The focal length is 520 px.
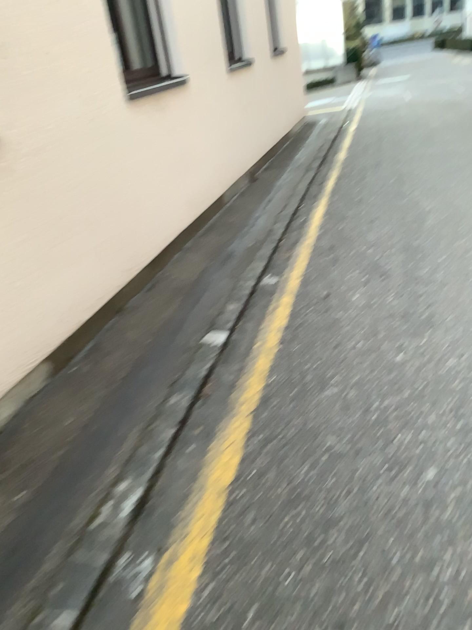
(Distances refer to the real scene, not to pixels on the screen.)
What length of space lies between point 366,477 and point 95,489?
3.02ft

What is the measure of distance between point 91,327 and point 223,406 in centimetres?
101

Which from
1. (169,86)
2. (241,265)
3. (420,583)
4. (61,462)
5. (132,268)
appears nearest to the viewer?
(420,583)

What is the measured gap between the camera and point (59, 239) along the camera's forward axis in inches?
101

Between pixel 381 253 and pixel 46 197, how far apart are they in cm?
216

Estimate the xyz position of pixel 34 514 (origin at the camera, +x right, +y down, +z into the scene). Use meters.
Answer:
(-0.67, 0.69, 1.75)

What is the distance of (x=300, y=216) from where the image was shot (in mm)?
4551

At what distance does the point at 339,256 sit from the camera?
362 cm

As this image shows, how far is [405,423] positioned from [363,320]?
88cm

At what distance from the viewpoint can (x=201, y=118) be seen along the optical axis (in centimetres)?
466

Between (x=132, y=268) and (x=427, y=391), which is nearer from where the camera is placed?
(x=427, y=391)

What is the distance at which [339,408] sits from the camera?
2.10m

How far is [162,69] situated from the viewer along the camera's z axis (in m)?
4.15

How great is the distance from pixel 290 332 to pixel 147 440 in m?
1.02

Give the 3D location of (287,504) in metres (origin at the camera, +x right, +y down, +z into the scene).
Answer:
(0.17, 0.63, 1.69)

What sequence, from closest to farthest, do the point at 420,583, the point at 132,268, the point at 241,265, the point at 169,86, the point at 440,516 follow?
the point at 420,583 < the point at 440,516 < the point at 132,268 < the point at 241,265 < the point at 169,86

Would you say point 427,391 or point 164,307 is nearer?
point 427,391

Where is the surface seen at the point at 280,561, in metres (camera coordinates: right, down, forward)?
(0.13, 0.72, 1.50)

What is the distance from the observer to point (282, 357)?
2531 millimetres

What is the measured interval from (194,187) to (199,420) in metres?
2.74

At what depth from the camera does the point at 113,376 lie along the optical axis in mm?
2479

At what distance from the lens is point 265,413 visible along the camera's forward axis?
7.04 ft

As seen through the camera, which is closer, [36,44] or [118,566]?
[118,566]
